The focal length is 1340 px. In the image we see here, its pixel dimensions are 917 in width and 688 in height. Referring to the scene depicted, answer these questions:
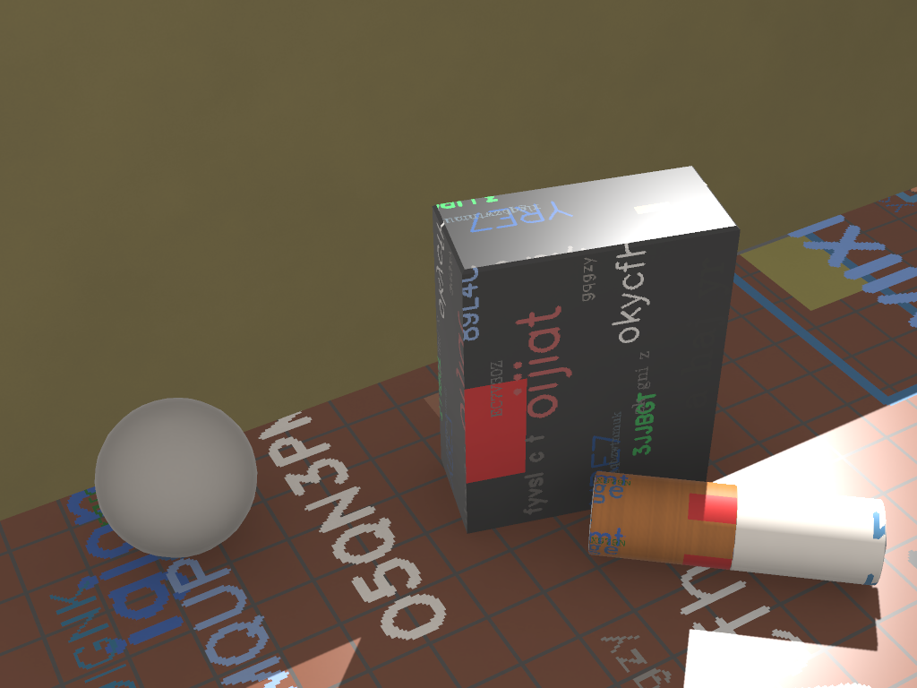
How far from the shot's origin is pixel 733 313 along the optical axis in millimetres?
418

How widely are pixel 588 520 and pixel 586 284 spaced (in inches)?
2.95

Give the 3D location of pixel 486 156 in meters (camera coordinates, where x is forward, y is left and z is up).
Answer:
(0.599, -0.013, 0.084)

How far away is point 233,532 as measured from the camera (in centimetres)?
33.6

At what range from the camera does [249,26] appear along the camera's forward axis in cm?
50.7

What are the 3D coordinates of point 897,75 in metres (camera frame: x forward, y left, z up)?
(0.708, -0.232, 0.141)

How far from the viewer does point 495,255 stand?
299 mm

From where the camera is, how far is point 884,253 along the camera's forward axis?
1.449ft

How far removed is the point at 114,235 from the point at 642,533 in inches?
11.18

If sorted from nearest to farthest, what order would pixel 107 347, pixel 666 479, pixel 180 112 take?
pixel 666 479
pixel 180 112
pixel 107 347

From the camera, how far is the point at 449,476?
36.0 cm

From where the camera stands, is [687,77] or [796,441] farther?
[687,77]

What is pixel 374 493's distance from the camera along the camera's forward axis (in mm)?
360

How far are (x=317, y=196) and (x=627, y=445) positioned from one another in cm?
26.2

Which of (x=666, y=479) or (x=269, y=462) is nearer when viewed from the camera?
(x=666, y=479)

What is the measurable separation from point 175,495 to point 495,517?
0.268 feet

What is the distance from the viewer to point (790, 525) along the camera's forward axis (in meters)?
0.322
